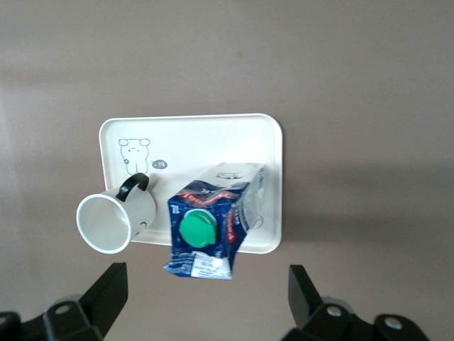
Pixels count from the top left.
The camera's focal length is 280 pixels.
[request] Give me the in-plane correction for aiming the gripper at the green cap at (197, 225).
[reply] left 1.6 cm, up 0.4 cm
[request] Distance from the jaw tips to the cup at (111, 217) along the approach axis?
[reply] 30.5 cm
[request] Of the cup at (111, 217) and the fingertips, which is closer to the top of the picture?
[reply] the cup at (111, 217)
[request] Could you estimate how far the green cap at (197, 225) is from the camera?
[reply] 24.0 cm
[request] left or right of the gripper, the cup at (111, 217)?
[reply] left
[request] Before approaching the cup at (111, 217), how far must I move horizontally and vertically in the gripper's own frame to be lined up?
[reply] left 18.9 cm, down 5.4 cm
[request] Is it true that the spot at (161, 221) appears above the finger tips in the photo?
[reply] yes
